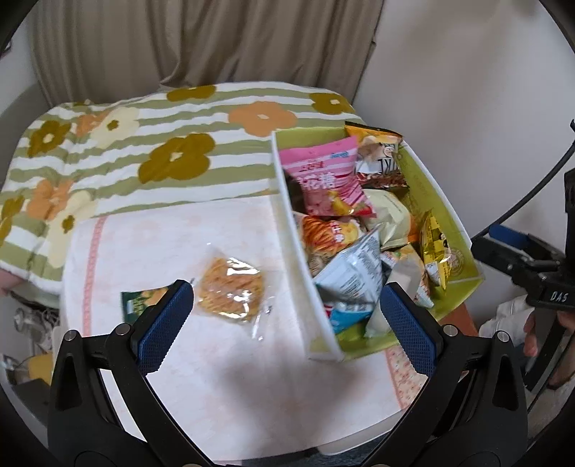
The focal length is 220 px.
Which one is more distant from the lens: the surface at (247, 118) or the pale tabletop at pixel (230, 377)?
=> the surface at (247, 118)
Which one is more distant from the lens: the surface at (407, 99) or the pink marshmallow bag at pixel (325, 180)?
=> the surface at (407, 99)
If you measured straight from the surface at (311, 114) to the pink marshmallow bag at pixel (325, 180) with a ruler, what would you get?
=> 814 mm
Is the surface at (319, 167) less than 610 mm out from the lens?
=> yep
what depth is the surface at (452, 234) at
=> 267 mm
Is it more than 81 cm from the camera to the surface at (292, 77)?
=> yep
